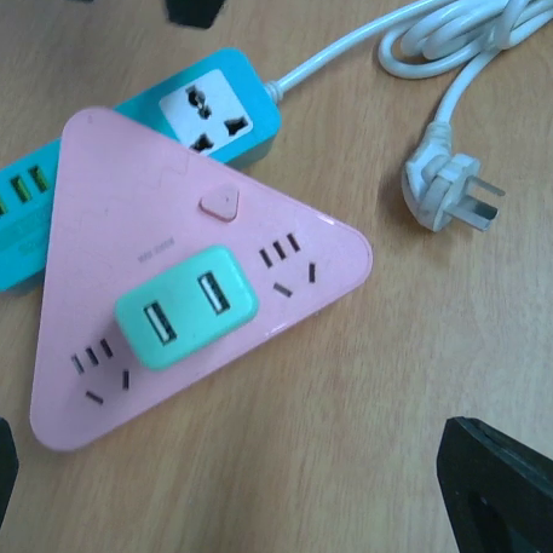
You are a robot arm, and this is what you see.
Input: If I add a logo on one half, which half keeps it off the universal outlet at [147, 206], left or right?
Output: right
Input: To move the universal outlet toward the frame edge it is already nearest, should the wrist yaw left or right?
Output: right
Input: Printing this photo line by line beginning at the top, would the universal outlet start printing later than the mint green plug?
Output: no
